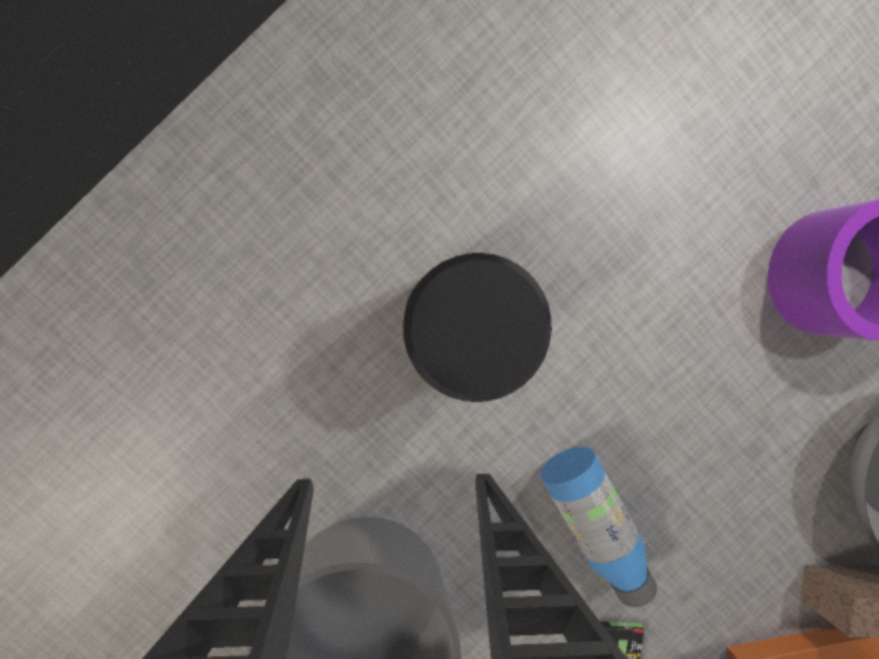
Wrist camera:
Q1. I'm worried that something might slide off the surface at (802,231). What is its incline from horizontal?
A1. approx. 90 degrees

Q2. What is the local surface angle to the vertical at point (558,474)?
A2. approx. 0 degrees

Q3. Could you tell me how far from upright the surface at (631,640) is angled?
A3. approx. 90 degrees

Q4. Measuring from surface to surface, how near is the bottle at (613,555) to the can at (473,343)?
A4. approx. 4 inches

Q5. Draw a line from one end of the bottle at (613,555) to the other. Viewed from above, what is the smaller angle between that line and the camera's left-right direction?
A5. approx. 60 degrees

